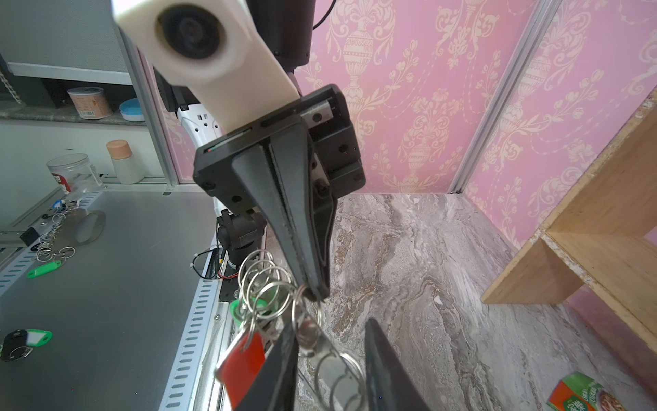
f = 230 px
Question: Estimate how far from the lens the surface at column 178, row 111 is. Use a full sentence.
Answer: In this image, the depth of the surface at column 178, row 111 is roughly 16.1 in.

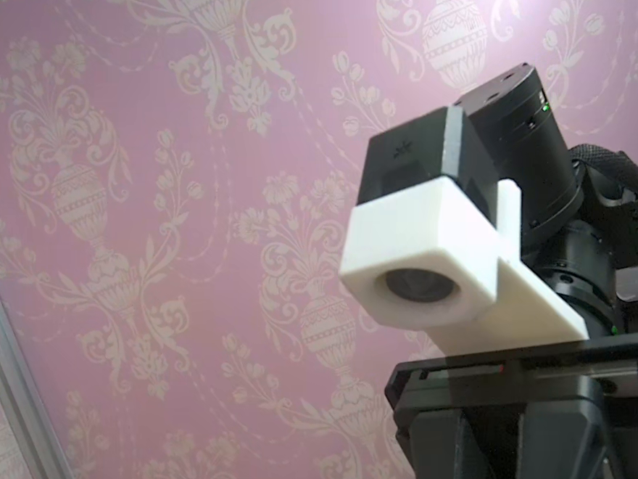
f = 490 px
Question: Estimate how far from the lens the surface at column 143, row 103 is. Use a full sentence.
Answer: In this image, the depth of the surface at column 143, row 103 is roughly 28.7 in.

